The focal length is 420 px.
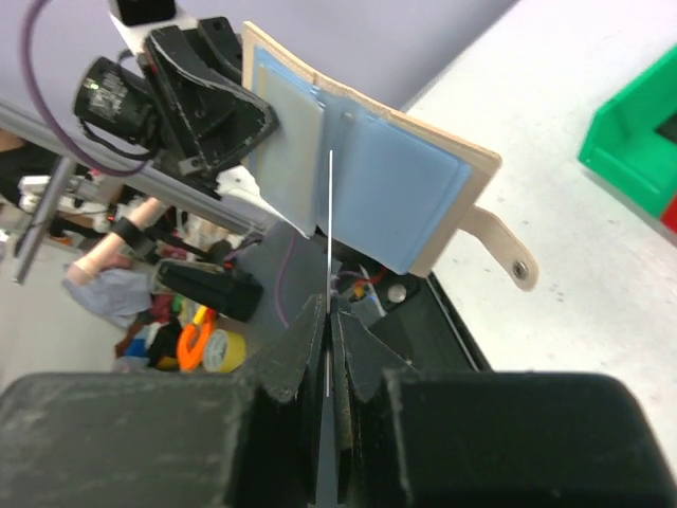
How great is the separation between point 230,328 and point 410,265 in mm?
717

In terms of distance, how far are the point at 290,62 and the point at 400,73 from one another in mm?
609

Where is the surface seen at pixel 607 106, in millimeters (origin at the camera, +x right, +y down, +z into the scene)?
(296, -159, 450)

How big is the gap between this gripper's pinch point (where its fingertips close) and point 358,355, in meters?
0.060

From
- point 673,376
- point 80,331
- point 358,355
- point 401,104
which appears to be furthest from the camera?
point 80,331

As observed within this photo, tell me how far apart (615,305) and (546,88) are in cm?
32.9

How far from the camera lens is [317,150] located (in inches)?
9.03

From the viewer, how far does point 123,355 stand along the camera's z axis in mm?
2421

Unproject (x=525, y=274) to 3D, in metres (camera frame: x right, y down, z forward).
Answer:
(0.101, 0.012, 0.222)

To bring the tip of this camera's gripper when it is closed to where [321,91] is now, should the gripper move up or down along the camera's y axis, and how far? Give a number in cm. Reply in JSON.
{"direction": "up", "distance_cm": 10.0}

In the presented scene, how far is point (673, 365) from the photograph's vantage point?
40.1cm

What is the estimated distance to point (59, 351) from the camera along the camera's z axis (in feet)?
7.523

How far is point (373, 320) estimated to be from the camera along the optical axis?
0.662 m

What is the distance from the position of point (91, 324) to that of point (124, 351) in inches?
11.84

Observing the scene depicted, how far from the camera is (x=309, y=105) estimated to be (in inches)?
8.46

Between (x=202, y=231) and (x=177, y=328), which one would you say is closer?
(x=202, y=231)

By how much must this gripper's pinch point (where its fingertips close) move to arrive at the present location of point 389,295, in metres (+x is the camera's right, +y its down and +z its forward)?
(0.087, 0.049, 0.503)

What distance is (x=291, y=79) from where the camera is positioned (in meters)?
0.217

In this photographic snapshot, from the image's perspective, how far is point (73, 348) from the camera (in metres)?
2.361

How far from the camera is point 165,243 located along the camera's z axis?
3.195 feet

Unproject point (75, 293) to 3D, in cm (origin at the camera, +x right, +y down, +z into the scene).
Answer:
(-158.7, 25.1, 251.3)

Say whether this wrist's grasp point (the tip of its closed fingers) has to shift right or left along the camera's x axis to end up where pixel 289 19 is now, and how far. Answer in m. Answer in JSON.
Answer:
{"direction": "left", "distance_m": 0.070}

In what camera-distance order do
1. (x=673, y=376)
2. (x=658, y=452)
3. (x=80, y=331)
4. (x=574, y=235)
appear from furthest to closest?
(x=80, y=331) > (x=574, y=235) > (x=673, y=376) > (x=658, y=452)

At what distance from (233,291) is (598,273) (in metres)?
0.635

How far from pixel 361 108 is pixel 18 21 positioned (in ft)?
1.949

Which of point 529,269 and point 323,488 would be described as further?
point 323,488

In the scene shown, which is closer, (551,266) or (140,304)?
(551,266)
